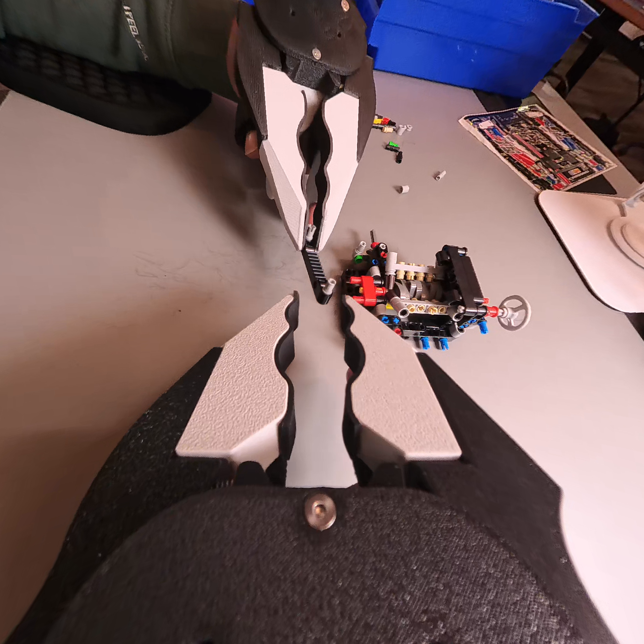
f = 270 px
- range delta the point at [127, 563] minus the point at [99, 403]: -11 centimeters
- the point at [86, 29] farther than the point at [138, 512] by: 17 centimeters
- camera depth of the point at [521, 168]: 35 centimeters
